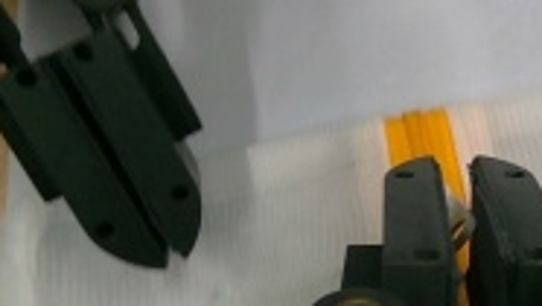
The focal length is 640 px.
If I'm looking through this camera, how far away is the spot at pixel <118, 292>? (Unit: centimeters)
13.2 centimeters.
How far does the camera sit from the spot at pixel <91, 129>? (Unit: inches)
4.4 inches.
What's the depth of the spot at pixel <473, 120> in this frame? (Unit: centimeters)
13.1 centimeters.
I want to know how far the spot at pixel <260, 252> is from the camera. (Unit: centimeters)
13.0 centimeters.
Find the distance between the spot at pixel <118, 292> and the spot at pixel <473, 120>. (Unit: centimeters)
8.0 centimeters.
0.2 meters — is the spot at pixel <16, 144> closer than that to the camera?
Yes.
